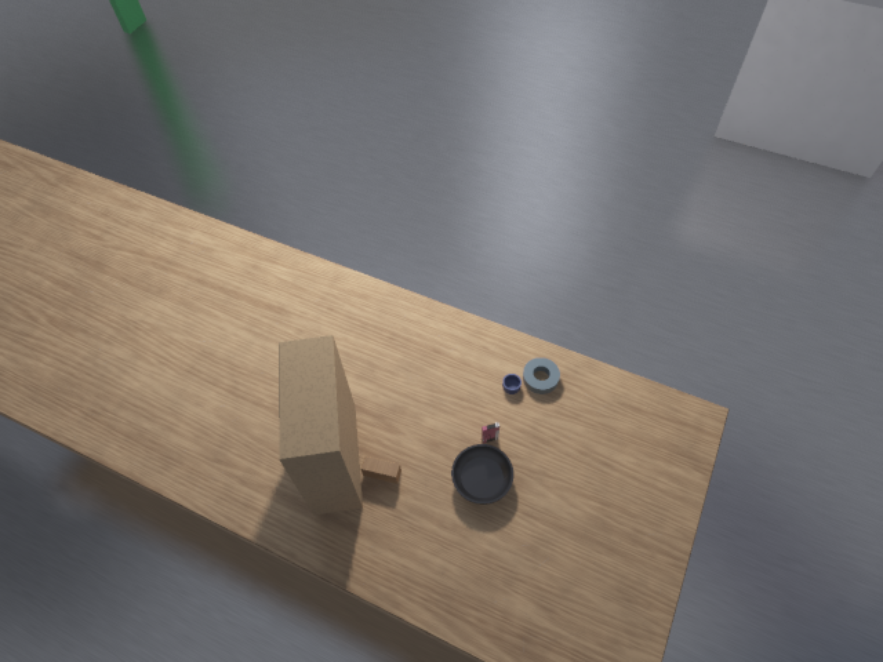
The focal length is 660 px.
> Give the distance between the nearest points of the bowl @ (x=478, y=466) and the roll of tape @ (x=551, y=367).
About 143 mm.
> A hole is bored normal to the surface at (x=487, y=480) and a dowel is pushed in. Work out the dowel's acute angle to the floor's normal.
About 0°.
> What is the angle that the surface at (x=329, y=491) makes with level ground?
About 90°.
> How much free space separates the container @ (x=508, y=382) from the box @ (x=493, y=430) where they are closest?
About 87 mm.
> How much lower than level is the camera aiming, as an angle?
About 57°.
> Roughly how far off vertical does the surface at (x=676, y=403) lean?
About 90°.
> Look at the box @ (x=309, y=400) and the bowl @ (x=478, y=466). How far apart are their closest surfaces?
About 156 mm.
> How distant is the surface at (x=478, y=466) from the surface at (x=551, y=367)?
About 239 mm.
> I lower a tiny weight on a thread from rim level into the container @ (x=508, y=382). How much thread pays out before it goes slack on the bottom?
About 16 mm.
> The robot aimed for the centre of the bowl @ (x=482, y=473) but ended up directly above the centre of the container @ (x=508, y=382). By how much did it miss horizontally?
About 191 mm.
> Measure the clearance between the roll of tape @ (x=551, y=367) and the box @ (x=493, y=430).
About 112 mm.
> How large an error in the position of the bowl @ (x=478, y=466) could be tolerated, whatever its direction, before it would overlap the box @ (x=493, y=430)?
About 12 mm.
